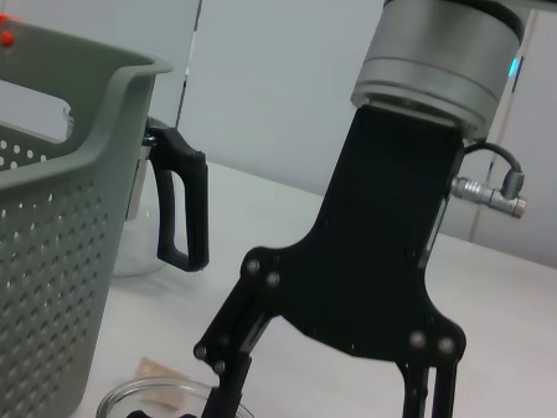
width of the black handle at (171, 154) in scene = 4 cm
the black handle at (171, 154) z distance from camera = 56 cm
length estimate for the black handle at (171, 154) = 11 cm
